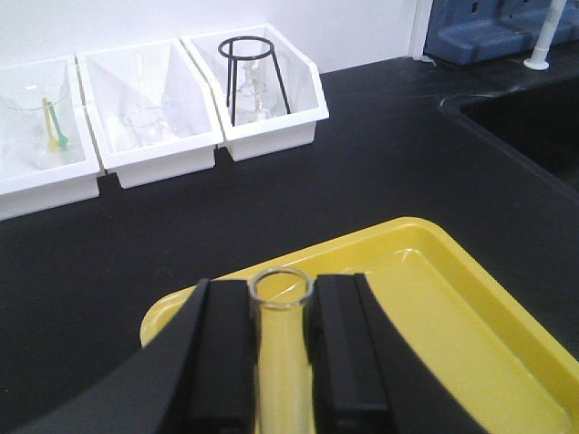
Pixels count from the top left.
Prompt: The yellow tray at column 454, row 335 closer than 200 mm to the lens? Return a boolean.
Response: false

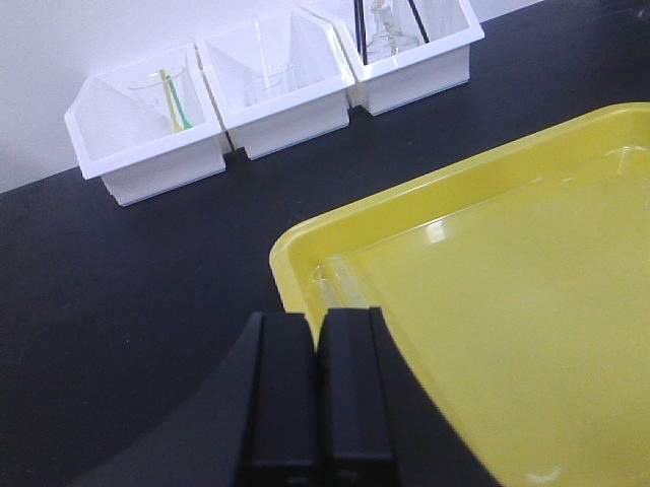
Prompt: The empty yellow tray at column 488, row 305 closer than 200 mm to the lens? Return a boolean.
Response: false

